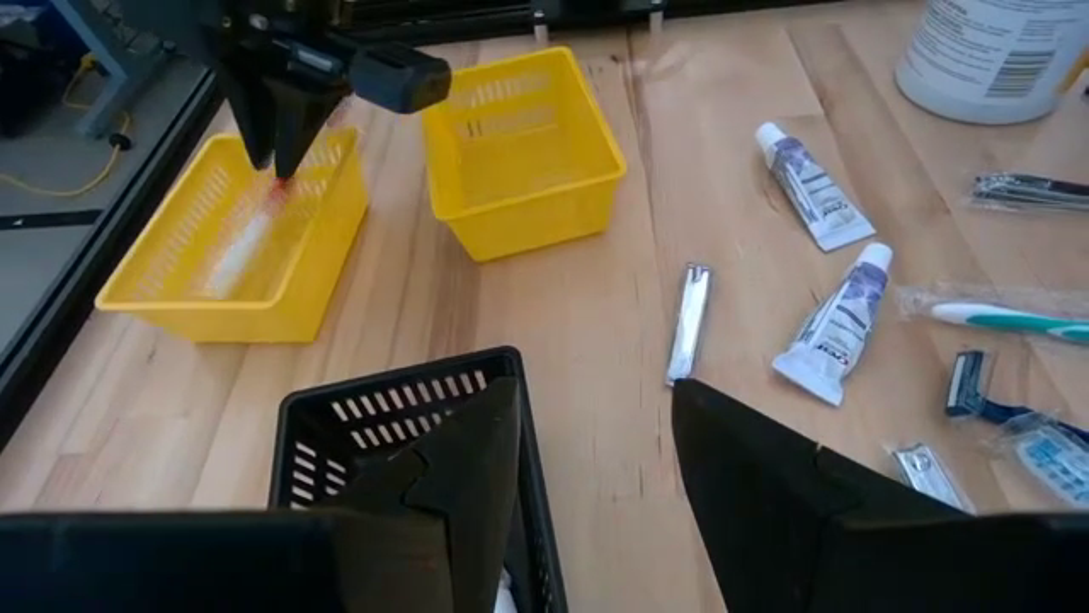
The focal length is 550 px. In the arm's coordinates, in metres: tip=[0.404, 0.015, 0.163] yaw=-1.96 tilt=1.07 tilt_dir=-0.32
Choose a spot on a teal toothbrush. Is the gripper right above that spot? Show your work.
Teal toothbrush: pixel (970, 314)
Where the gripper would land: (622, 609)
Offset right in the picture ≈ 0.193 m
Offset up in the picture ≈ 0.129 m
Picture right, in the arm's axes = (cos(yaw), sin(yaw)) = (cos(-1.96), sin(-1.96)) = (-0.379, -0.925)
Picture up, in the arm's axes = (-sin(yaw), cos(yaw)) = (0.925, -0.379)
Move = offset right × picture right + offset up × picture up = 0.193 × (-0.379, -0.925) + 0.129 × (0.925, -0.379) = (0.046, -0.227) m
Goal = tip + move = (0.404, 0.015) + (0.046, -0.227) = (0.450, -0.212) m
Length of the move = √(0.046² + (-0.227)²) = 0.232 m
Lined up (within 0.02 m)? 0.232 ≥ 0.02, so no
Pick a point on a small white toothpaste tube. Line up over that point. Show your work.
Small white toothpaste tube: pixel (838, 223)
Where the gripper would land: (622, 609)
Offset right in the picture ≈ 0.150 m
Offset up in the picture ≈ 0.204 m
Picture right, in the arm's axes = (cos(yaw), sin(yaw)) = (cos(-1.96), sin(-1.96)) = (-0.379, -0.925)
Picture up, in the arm's axes = (-sin(yaw), cos(yaw)) = (0.925, -0.379)
Move = offset right × picture right + offset up × picture up = 0.150 × (-0.379, -0.925) + 0.204 × (0.925, -0.379) = (0.132, -0.216) m
Goal = tip + move = (0.404, 0.015) + (0.132, -0.216) = (0.536, -0.201) m
Length of the move = √(0.132² + (-0.216)²) = 0.253 m
Lined up already (within 0.02 m)? 0.253 ≥ 0.02, so no
